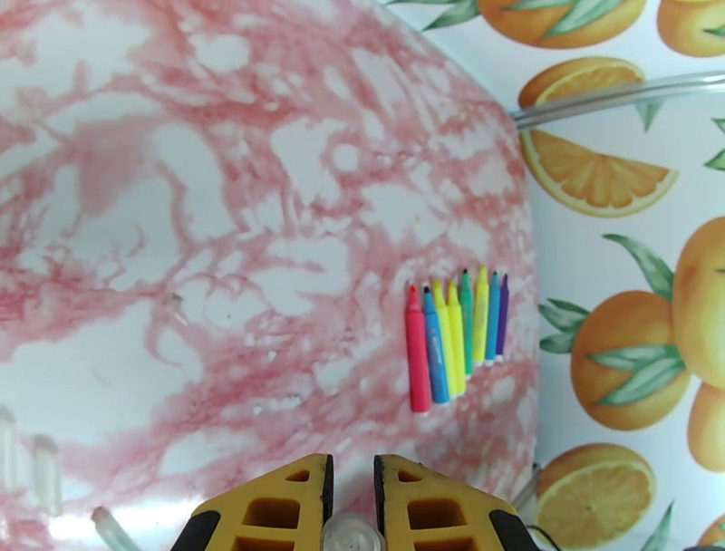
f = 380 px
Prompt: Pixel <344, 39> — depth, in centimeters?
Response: Approximately 32.0 cm

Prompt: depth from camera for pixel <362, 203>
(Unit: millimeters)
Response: Approximately 317 mm

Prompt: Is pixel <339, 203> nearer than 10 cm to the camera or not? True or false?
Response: False

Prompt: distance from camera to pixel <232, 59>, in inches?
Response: Approximately 9.1 in

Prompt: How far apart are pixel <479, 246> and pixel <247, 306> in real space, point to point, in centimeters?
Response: Approximately 33.2 cm

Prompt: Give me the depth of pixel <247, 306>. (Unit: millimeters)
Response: Approximately 235 mm

